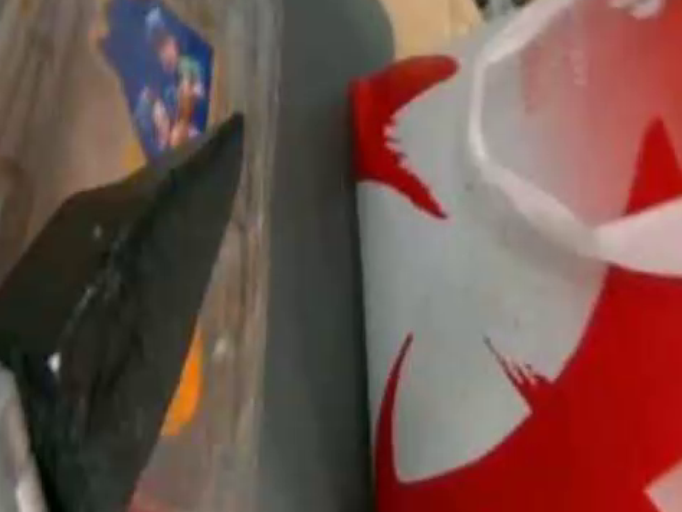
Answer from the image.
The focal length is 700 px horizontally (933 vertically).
Question: Depth estimate for the spot at pixel (645, 276), please. Report lengths in m.
Answer: 0.255

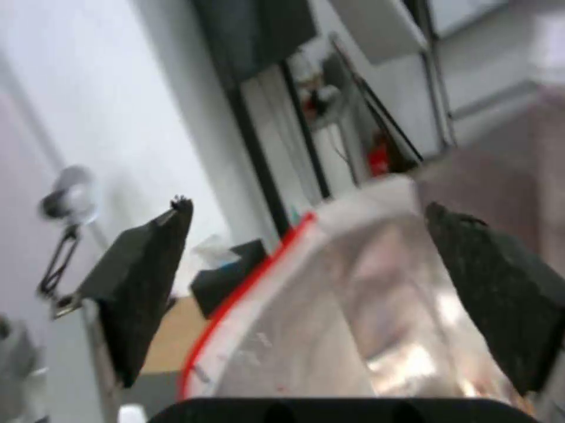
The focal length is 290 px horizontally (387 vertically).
Question: Depth estimate for the spot at pixel (175, 387), please. Report lengths in m.
Answer: 0.680

